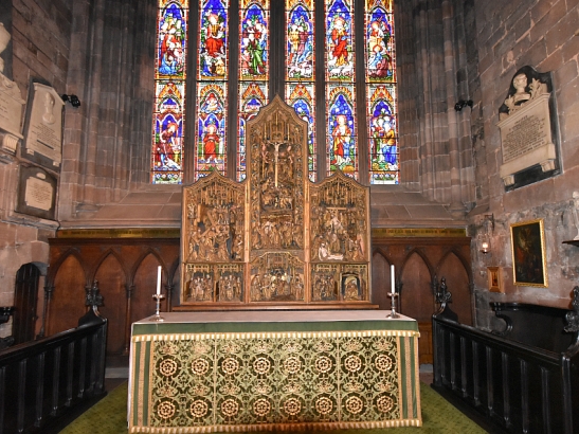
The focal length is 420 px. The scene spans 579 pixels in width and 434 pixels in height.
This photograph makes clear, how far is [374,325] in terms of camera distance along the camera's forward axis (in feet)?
15.9

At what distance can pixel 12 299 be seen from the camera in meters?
7.37

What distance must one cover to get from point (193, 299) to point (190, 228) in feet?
4.00

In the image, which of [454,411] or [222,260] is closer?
[454,411]

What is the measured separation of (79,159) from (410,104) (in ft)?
25.1

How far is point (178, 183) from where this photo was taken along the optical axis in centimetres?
979

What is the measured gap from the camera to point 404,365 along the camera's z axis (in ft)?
15.7

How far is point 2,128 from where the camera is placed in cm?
688

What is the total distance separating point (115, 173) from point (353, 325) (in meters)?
6.88

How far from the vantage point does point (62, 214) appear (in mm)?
8677

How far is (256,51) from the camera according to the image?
10.3m

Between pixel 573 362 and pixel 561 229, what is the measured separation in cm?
319

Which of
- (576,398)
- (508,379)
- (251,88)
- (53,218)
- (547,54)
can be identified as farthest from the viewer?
(251,88)

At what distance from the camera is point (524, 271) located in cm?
703

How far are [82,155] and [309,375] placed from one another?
282 inches

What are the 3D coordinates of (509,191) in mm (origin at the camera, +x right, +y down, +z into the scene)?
(3960, -467, 7507)

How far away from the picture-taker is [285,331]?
188 inches

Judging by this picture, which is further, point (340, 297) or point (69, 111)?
point (69, 111)

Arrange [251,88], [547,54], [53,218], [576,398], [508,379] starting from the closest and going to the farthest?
[576,398] < [508,379] < [547,54] < [53,218] < [251,88]

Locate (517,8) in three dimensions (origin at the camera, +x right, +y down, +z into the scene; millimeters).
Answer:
(4012, -3668, 7359)

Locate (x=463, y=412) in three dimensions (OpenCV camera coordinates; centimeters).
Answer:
(215, 242, 516)

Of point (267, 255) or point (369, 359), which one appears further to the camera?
point (267, 255)

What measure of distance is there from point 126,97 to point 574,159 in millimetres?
8828
